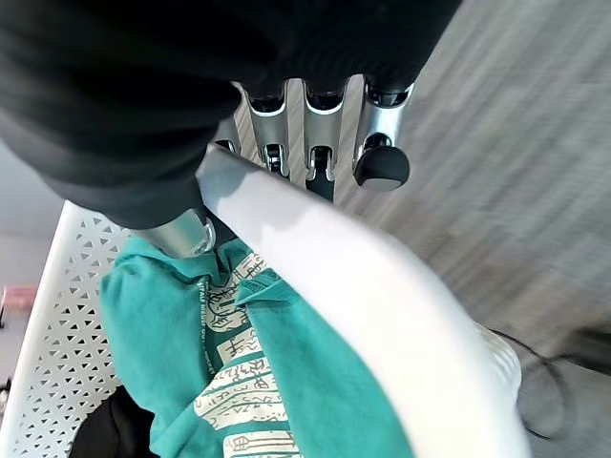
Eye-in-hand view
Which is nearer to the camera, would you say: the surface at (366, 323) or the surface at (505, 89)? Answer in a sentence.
The surface at (366, 323) is nearer.
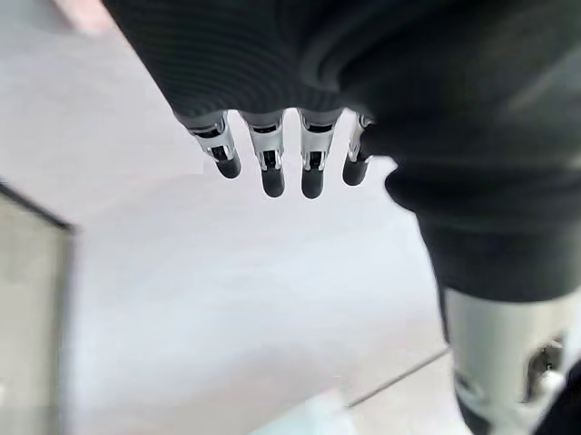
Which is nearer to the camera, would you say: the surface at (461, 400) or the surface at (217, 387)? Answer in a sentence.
The surface at (461, 400) is nearer.
